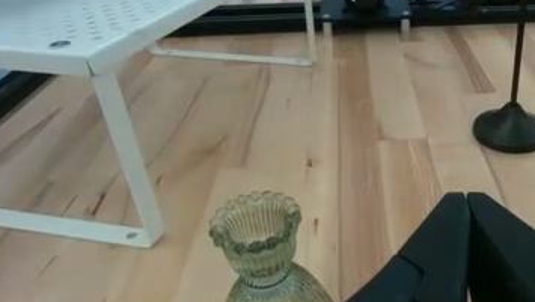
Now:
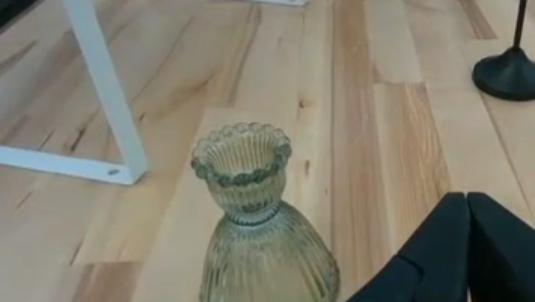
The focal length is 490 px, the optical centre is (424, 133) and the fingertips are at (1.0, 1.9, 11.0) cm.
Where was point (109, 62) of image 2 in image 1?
[132, 134]
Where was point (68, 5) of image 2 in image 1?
[97, 84]
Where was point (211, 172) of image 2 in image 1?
[228, 241]
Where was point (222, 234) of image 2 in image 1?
[237, 296]
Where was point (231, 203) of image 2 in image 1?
[246, 268]
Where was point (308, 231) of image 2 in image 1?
[317, 291]
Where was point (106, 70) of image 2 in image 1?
[129, 141]
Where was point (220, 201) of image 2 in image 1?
[236, 266]
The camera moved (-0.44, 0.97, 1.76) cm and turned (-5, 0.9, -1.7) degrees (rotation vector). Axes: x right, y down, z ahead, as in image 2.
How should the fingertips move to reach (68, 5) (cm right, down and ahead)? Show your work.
In image 1: (97, 84)
Lens distortion: small, but the point shifts too little to triangulate reliably
Depth: about 23.9 cm
Right of the camera: about -17.6 cm
Down from the camera: about -6.3 cm
From the fingertips = (right, down, depth) - fingertips = (-17.6, -6.3, 23.9) - (1.0, 1.9, 11.0) = (-18.6, -8.2, 12.9) cm
Is that point where the fingertips would close? no
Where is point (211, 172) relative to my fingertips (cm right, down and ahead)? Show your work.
In image 1: (228, 241)
Lens distortion: small
With the camera's turn undone = (228, 241) rotated by (5, -0.9, 1.7) degrees = (220, 192)
Disparity in y = 192 - 172 = 20 px
Pixels from centre = 192 - 133 = 59 px
Depth = (focal length * move down - pixels from centre * move ahead) / disparity = (490 * 0.97 - 59 * 1.76) / 20 = (475.3 - 103.84) / 20 = 371.46 / 20 = 18.6 cm
Right of the camera = (x - centre x) * depth / focal length = (211 - 424) * 18.6 / 490 = -8.1 cm
Down from the camera = (y - centre y) * depth / focal length = (172 - 133) * 18.6 / 490 = 1.5 cm
From the fingertips = (right, down, depth) - fingertips = (-8.1, 1.5, 18.6) - (1.0, 1.9, 11.0) = (-9.1, -0.4, 7.6) cm
Is that point where the fingertips would close? no
